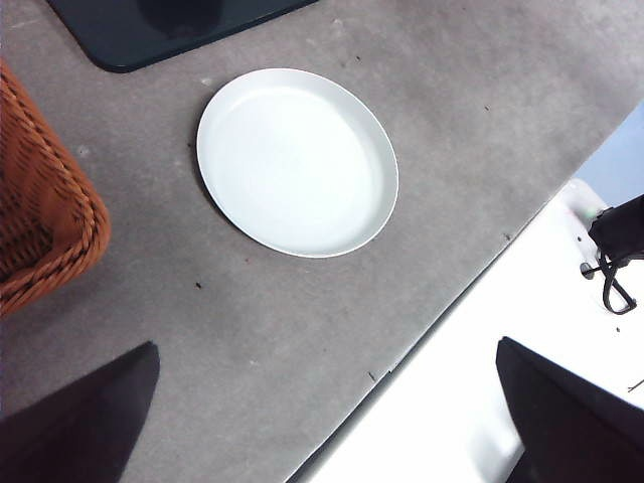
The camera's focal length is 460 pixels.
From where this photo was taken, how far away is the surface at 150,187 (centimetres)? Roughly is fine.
37

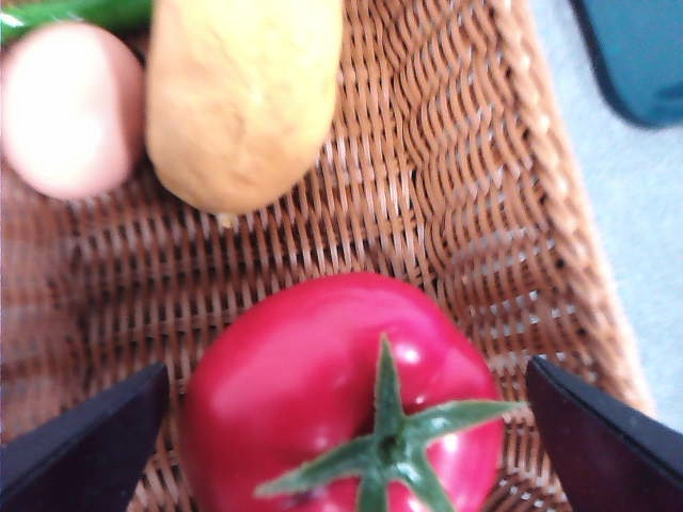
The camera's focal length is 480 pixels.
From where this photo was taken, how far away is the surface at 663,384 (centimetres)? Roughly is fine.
21

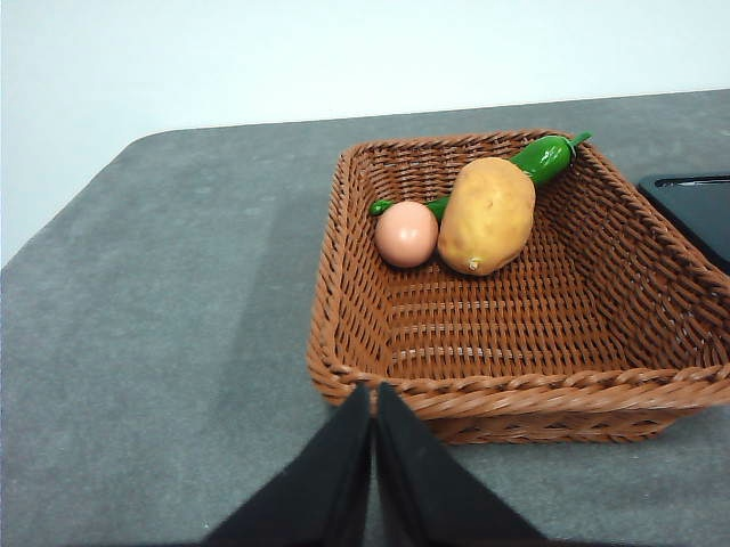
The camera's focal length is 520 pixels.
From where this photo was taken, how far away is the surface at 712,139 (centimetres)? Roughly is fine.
57

